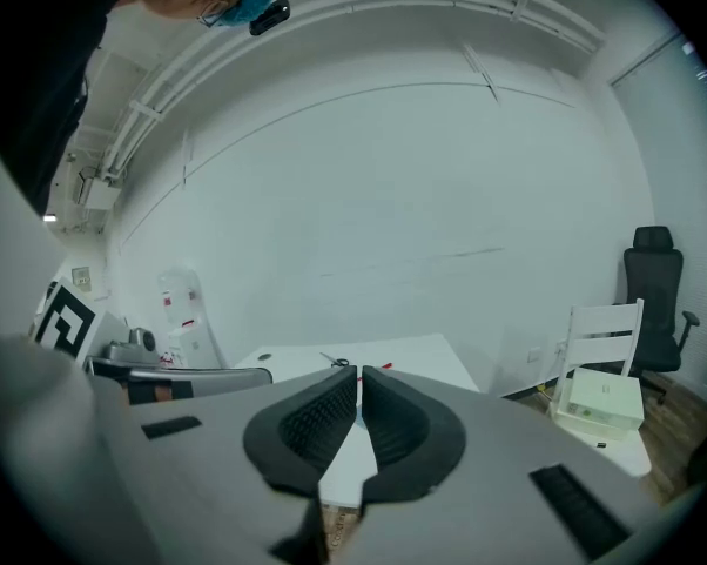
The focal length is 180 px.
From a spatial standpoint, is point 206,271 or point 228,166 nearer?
point 228,166

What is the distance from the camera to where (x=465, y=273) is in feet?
2.688

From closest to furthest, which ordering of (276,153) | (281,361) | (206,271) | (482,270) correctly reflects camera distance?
(281,361), (482,270), (276,153), (206,271)

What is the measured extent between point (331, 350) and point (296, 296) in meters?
0.434

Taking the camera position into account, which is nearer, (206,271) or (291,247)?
(291,247)

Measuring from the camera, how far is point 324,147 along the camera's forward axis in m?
0.867

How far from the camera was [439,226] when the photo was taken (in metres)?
0.815

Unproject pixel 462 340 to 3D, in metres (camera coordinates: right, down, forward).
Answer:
(0.597, 0.322, 0.866)

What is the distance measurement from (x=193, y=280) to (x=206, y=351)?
0.597 metres

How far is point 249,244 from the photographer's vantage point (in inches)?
41.38

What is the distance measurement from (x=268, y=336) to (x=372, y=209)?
1.028 meters

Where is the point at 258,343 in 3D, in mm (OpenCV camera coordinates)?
(-664, 431, 1142)

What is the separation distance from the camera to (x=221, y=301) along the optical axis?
1.174 m

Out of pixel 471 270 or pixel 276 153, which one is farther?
pixel 276 153

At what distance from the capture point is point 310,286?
1.001 metres

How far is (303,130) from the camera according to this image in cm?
87.2

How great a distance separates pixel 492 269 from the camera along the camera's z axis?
78.4 centimetres

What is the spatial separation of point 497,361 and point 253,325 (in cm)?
158.6

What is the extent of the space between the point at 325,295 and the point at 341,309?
0.381ft

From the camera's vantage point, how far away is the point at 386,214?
860 mm

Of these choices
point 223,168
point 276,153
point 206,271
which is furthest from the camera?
point 206,271

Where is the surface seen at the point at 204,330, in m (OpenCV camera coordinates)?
(-1.218, 0.400, 1.201)

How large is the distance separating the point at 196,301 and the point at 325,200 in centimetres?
134.3
